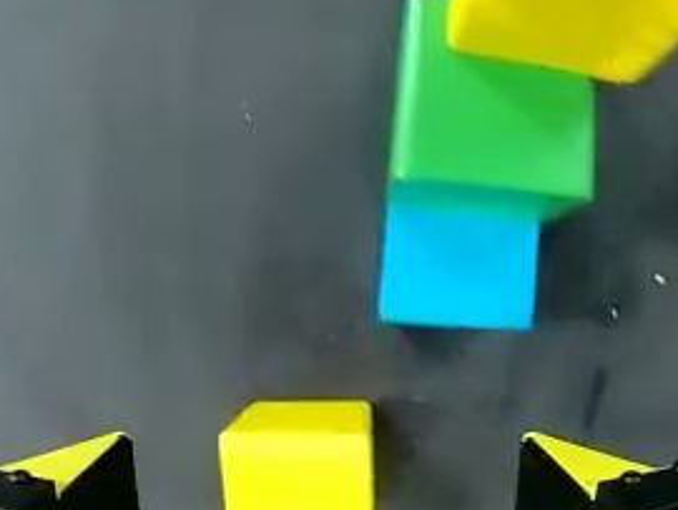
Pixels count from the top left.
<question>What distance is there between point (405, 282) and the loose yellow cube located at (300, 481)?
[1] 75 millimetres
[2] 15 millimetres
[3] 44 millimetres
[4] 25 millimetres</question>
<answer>3</answer>
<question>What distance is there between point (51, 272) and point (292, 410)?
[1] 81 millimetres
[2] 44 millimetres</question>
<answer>1</answer>
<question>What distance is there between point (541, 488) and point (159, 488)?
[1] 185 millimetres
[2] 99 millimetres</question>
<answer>2</answer>
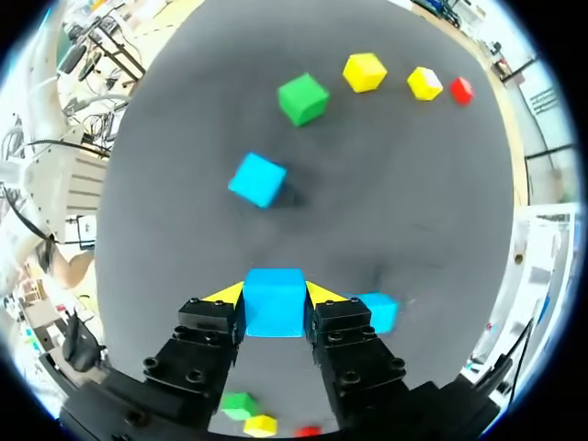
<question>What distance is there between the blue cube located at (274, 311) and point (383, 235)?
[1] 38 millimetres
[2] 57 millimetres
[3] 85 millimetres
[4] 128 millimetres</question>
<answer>4</answer>
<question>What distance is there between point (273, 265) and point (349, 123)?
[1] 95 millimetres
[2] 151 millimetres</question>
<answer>2</answer>
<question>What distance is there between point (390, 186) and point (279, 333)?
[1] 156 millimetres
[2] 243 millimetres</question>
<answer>1</answer>
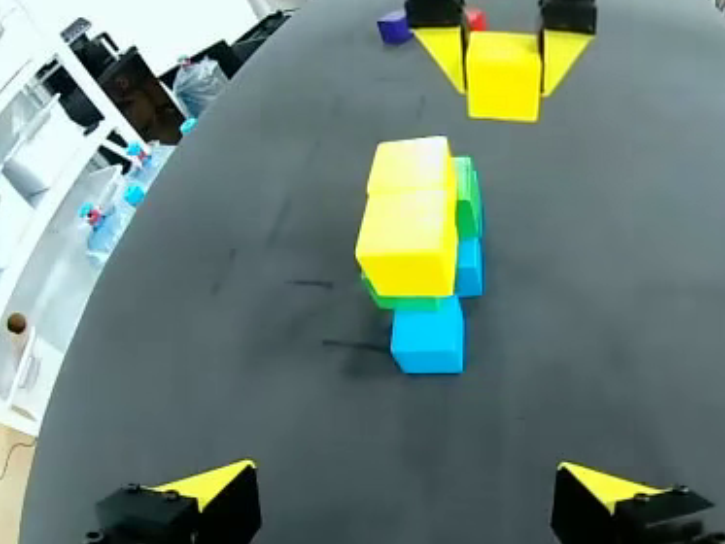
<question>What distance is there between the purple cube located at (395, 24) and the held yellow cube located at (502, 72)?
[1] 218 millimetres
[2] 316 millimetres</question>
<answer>2</answer>
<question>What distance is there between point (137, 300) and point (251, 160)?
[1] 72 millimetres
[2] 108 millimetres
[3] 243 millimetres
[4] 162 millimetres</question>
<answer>4</answer>
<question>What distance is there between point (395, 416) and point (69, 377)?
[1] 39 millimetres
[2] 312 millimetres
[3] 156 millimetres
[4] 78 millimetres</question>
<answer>2</answer>
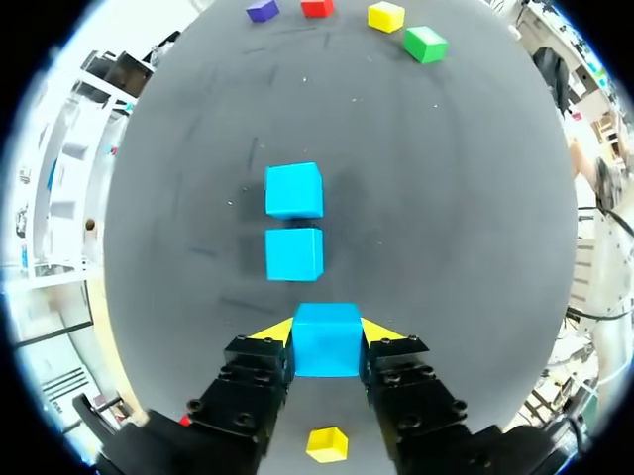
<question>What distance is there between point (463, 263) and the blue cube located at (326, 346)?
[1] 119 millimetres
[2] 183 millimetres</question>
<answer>1</answer>
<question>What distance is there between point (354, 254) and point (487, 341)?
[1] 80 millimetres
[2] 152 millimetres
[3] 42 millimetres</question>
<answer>2</answer>
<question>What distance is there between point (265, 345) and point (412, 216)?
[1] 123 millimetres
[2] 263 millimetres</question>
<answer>1</answer>
